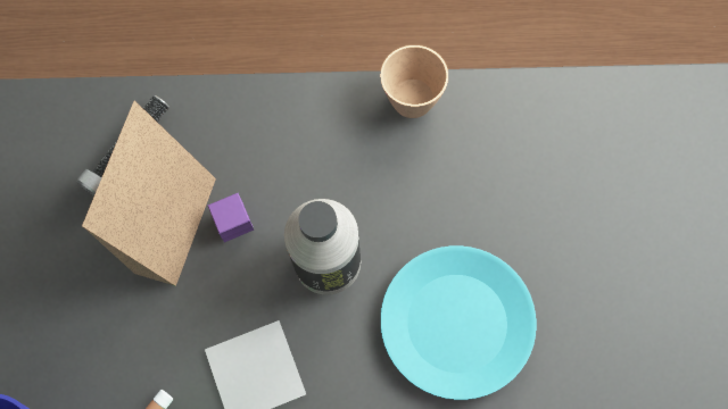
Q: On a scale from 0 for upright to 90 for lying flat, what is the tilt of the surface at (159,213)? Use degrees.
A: About 15 deg
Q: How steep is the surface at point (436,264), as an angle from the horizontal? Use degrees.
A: About 28 deg
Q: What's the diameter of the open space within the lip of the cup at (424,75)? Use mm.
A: About 59 millimetres
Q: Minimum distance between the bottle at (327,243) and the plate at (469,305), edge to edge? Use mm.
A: About 31 millimetres
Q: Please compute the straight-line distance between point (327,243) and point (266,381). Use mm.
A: About 157 millimetres
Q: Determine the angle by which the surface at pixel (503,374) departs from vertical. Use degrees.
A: About 62 deg
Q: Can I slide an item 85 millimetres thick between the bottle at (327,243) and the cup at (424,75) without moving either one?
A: Yes
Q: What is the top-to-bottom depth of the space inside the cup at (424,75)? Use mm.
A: About 47 millimetres
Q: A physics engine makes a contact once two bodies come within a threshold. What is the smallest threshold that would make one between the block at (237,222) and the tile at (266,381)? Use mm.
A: About 88 millimetres
